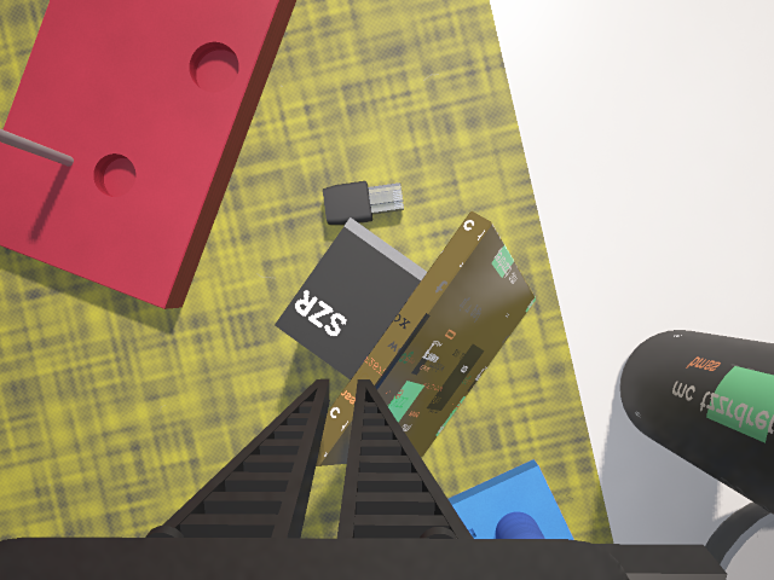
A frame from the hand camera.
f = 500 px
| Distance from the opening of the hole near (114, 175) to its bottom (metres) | 0.008m |
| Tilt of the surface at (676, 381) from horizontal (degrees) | 90° |
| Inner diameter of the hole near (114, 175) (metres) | 0.019m |
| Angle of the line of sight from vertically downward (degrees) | 2° |
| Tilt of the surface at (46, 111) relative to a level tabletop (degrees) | 0° |
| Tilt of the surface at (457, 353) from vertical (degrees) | 27° |
